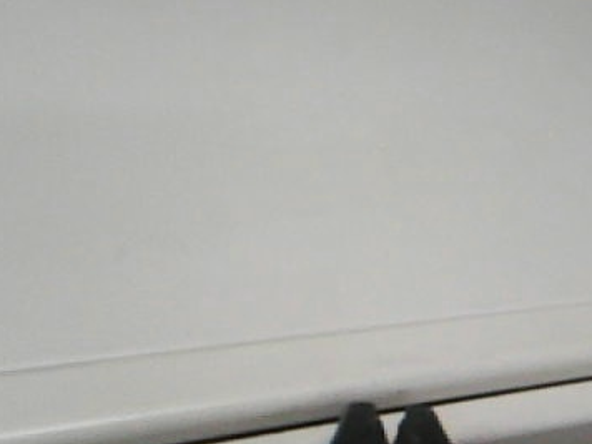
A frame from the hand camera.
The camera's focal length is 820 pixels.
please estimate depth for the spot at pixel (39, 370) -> Its depth is about 118mm.
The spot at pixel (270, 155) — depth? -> It's 202mm away.
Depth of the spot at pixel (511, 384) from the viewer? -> Roughly 135mm from the viewpoint.
